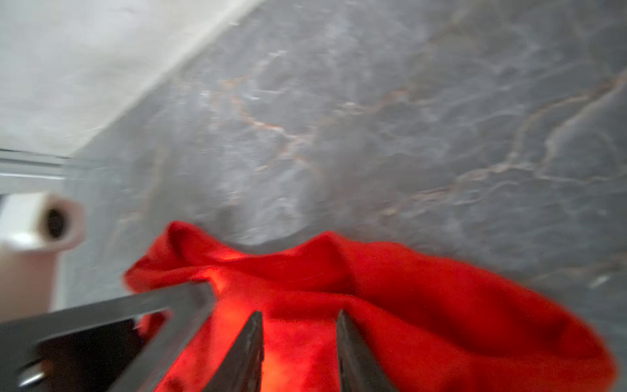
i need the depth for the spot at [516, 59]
Its depth is about 8.1 centimeters.

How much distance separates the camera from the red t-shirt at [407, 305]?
I'd estimate 9.0 centimeters.

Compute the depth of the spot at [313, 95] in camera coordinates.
The camera is 12.6 centimeters from the spot at [313, 95].

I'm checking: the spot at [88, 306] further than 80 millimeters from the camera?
Yes

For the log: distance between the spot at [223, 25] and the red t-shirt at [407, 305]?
Around 20.9 centimeters.

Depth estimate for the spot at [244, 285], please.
Approximately 13.1 centimeters.

